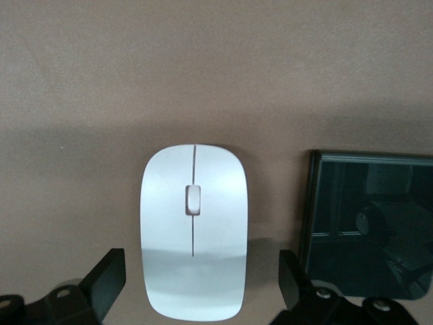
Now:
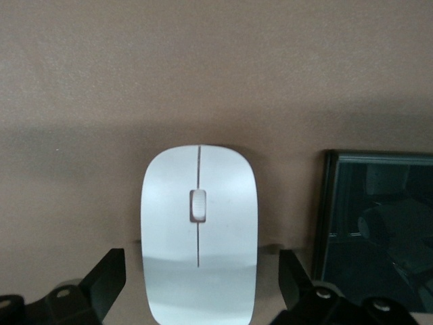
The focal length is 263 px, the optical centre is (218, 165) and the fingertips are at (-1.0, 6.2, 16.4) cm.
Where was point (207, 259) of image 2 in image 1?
[200, 249]
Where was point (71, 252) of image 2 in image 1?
[73, 244]
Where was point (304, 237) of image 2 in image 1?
[291, 231]
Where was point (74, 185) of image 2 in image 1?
[77, 180]
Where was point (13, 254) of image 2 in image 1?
[17, 245]
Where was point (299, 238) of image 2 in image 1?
[286, 232]
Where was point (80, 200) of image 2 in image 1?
[83, 194]
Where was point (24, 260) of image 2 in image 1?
[28, 251]
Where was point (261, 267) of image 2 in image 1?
[251, 257]
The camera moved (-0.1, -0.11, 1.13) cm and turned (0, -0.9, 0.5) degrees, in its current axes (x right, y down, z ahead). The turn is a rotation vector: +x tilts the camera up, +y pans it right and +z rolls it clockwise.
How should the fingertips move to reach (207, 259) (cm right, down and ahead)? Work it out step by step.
In image 1: (200, 249)
Lens distortion: small
With the camera's turn undone = (200, 249) rotated by (0, 0.9, -0.5) degrees = (205, 249)
Parallax in y = 249 − 259 = -10 px
Pixels from centre = 249 − 165 = 84 px
Depth = (focal length × move down − pixels from centre × move ahead) / parallax = (263 × (-0.11) − 84 × 1.13) / (-10) = (-28.93 − 94.92) / (-10) = -123.85 / (-10) = 12.4 cm
Right of the camera = (x − centre x) × depth / focal length = (207 − 218) × 12.4 / 263 = -0.5 cm
Down from the camera = (y − centre y) × depth / focal length = (259 − 165) × 12.4 / 263 = 4.4 cm
Offset = (right, down, depth) − fingertips = (-0.5, 4.4, 12.4) − (-1.0, 6.2, 16.4) = (0.5, -1.8, -4.0) cm
If I closed now, would that point be between the fingertips? no
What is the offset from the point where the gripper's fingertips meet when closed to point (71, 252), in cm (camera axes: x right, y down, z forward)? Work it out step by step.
In image 1: (73, 244)
Lens distortion: small
With the camera's turn undone = (73, 244) rotated by (0, 0.9, -0.5) degrees = (79, 245)
Parallax in x = 79 − 71 = 8 px, too small to triangulate
Estimated depth ≈ 15.5 cm
Right of the camera ≈ -8.8 cm
Down from the camera ≈ 5.2 cm
Offset = (right, down, depth) − fingertips = (-8.8, 5.2, 15.5) − (-1.0, 6.2, 16.4) = (-7.8, -1.0, -0.9) cm
If I closed now, would that point be between the fingertips? no
